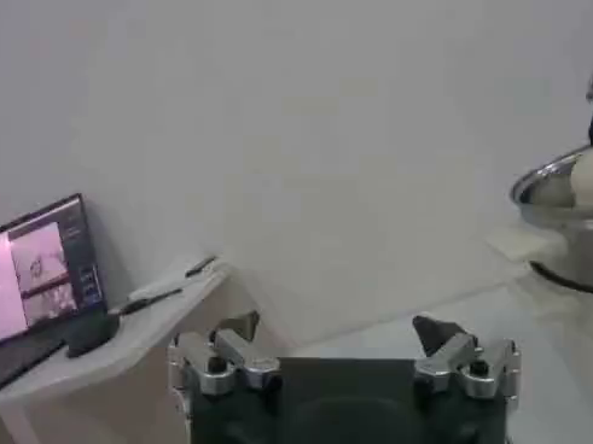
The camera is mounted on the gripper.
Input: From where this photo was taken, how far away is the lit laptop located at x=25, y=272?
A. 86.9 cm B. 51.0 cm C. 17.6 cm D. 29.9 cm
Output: A. 86.9 cm
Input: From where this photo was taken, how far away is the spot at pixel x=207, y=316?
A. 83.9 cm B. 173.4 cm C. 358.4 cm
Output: A. 83.9 cm
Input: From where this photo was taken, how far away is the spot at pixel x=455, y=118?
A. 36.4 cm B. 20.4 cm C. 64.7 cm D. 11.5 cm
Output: C. 64.7 cm
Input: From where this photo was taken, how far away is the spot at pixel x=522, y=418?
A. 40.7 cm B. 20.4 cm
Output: A. 40.7 cm
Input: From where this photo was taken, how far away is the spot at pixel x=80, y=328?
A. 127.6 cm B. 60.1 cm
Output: B. 60.1 cm
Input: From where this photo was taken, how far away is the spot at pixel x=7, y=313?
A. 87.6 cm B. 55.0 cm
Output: A. 87.6 cm
